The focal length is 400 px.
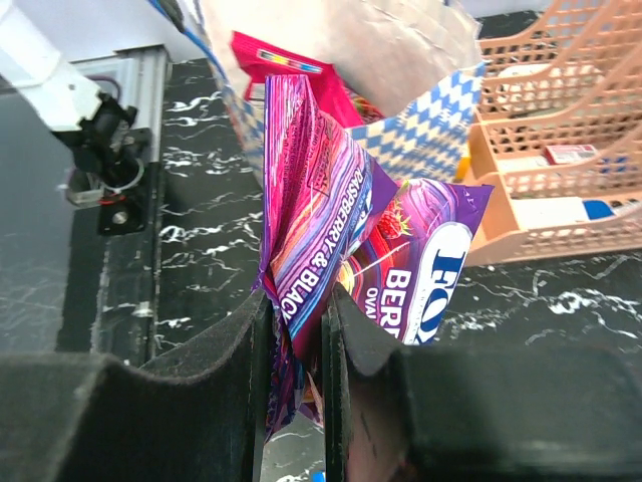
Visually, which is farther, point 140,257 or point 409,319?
point 140,257

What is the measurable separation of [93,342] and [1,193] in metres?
0.326

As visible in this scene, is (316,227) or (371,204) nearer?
(316,227)

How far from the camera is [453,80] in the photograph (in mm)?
290

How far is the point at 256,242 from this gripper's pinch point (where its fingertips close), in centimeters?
41.4

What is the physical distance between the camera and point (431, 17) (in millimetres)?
371

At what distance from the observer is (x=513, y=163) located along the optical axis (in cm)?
57.4

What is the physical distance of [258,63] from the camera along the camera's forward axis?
342 mm

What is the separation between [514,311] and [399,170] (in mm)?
275

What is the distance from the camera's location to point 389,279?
16.4 centimetres

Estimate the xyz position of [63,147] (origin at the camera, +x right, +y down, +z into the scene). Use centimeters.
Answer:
(-43.6, -16.5, 65.9)

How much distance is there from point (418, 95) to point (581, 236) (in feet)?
0.863

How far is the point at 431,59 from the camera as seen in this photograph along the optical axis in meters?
0.398

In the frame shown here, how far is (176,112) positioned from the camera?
0.680m

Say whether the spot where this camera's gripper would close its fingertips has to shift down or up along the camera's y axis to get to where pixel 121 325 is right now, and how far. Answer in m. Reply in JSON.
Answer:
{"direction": "down", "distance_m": 0.089}

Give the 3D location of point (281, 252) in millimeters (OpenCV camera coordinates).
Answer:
(-11, 2, 109)

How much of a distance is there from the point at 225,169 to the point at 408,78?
31.2 centimetres

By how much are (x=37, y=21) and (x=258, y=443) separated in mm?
875

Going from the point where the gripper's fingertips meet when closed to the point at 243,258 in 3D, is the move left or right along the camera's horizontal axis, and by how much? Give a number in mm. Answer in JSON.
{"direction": "left", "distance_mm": 100}

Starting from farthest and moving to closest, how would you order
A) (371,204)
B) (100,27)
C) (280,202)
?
1. (100,27)
2. (371,204)
3. (280,202)

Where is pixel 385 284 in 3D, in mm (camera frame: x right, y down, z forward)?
(26, 16, 163)

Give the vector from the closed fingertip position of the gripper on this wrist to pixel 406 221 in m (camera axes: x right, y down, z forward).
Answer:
(0.044, -0.027, 0.017)

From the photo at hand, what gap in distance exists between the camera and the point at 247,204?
584mm

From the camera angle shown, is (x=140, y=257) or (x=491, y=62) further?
(x=491, y=62)

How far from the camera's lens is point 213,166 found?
0.621 meters

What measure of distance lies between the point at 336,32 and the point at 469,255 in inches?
12.93

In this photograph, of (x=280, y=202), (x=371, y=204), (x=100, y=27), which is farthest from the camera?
(x=100, y=27)
